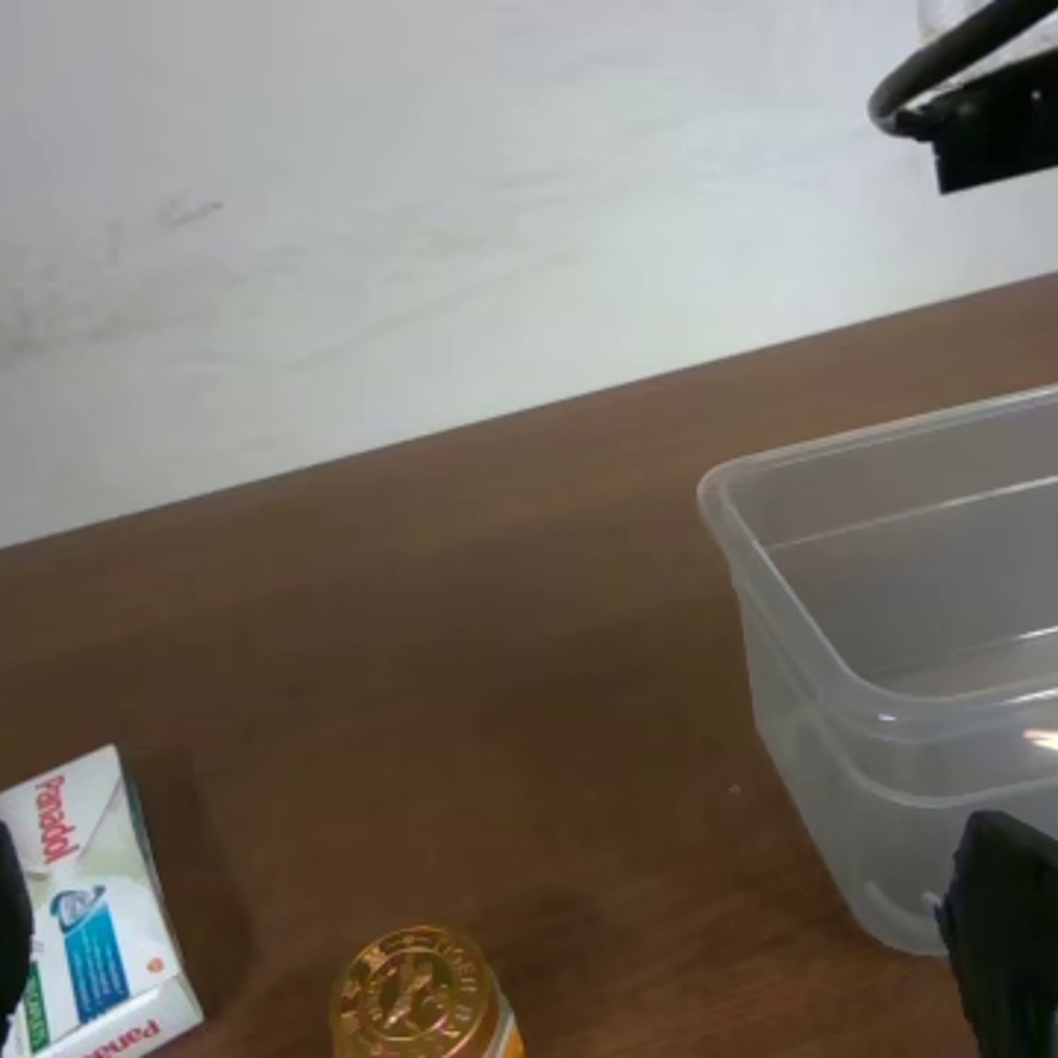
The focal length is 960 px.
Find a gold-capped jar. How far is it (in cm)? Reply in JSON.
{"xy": [418, 1003], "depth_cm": 21.9}
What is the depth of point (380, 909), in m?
0.31
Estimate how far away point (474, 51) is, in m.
0.54
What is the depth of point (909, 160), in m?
0.61
